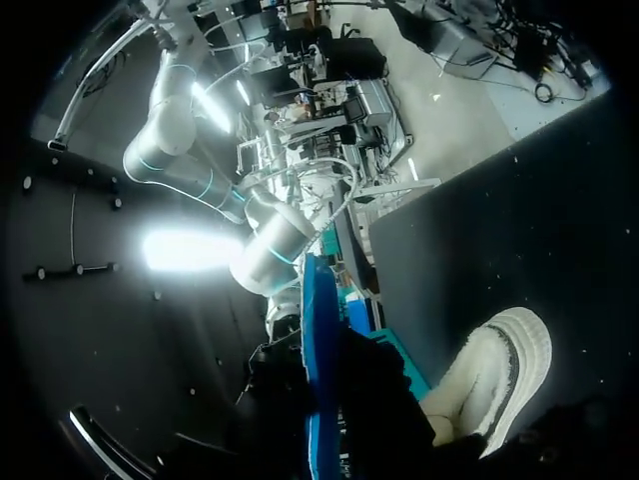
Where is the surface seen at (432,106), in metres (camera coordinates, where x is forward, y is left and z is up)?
(1.020, -0.685, 0.909)

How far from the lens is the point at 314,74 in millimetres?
1490

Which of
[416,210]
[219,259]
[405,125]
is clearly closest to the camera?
[416,210]

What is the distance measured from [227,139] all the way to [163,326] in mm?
4085

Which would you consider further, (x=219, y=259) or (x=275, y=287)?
(x=219, y=259)

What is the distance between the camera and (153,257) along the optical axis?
4.761 feet

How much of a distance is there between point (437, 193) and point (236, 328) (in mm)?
4012

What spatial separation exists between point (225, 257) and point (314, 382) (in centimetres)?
314.7

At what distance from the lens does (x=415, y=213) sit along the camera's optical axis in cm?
30.2

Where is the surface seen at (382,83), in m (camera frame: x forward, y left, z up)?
(1.413, -0.494, 1.447)

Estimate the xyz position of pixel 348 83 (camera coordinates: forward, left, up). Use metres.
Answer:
(1.524, -0.201, 1.514)

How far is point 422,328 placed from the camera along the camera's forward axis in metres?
0.348

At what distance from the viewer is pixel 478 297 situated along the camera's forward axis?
0.174 meters

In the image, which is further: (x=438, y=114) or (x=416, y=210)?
(x=438, y=114)

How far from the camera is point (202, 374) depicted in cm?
212.8

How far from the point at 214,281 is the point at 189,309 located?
34.42 inches

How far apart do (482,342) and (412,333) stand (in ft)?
1.115

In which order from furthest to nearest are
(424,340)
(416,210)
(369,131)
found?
(369,131) > (424,340) > (416,210)

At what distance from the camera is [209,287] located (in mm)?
2962

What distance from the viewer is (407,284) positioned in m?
0.403

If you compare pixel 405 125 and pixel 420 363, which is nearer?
pixel 420 363

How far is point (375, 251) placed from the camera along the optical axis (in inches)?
25.21

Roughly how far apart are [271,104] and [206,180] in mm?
1775
